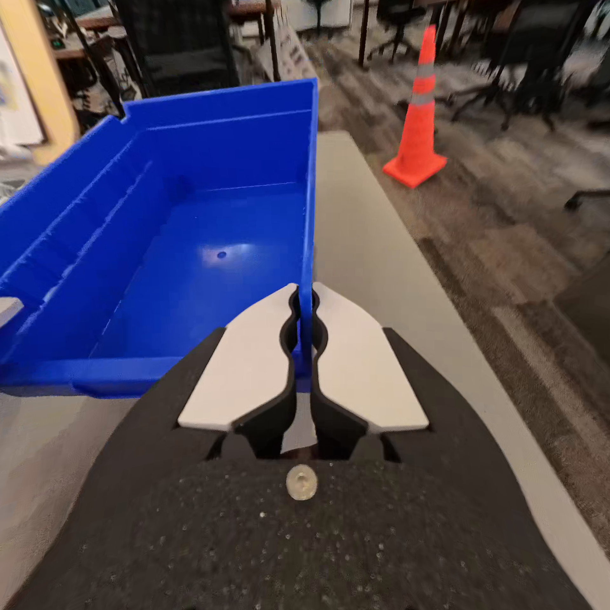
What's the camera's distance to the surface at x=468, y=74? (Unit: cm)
around 297.0 centimeters
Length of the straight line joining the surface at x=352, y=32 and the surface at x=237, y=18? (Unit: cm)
around 440.6 centimeters
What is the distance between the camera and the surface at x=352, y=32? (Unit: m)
around 4.560 meters
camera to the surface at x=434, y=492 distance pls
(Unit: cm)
around 4.8 centimeters
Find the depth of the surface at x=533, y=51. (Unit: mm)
around 1858 millimeters
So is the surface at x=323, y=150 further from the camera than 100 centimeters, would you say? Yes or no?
no
